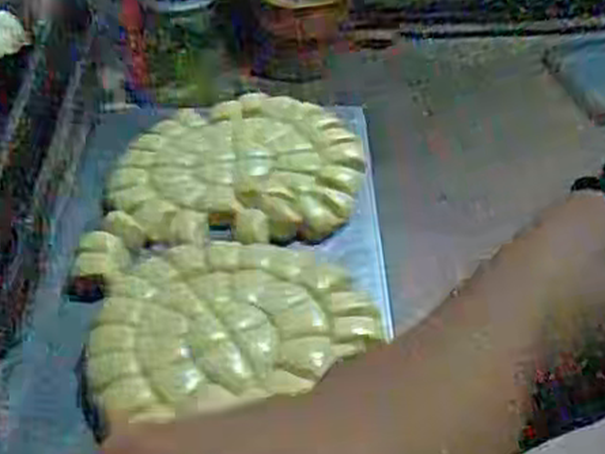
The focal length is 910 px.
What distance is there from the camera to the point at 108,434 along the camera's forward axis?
620 mm

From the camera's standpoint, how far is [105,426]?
622mm

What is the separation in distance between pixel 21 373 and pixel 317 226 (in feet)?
0.981

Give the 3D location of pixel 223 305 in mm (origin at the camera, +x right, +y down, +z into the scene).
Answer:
(-63, 61, 712)

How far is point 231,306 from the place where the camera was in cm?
71.1

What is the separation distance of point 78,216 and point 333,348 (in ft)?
0.841

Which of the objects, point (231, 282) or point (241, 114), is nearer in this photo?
point (231, 282)

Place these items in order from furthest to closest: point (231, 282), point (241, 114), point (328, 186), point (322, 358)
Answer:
1. point (241, 114)
2. point (328, 186)
3. point (231, 282)
4. point (322, 358)

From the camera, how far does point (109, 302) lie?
2.323 ft

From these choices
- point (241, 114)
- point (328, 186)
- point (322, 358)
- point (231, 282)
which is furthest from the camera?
point (241, 114)

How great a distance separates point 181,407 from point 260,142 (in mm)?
335

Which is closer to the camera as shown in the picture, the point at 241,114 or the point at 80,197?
the point at 80,197

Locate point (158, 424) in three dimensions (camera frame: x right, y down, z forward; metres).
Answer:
(-0.099, 0.134, 0.618)

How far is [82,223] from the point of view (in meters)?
0.771

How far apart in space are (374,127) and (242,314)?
0.210 m

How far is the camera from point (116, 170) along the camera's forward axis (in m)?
0.854

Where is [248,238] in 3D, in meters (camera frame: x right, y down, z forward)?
(-0.048, 0.010, 0.791)

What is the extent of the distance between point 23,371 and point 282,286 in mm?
214

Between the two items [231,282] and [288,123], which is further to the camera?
[288,123]

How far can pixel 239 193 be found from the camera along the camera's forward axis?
83.0cm

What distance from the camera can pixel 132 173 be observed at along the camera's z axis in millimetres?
845

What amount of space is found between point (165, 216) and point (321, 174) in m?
0.154

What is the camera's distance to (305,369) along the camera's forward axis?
667 millimetres
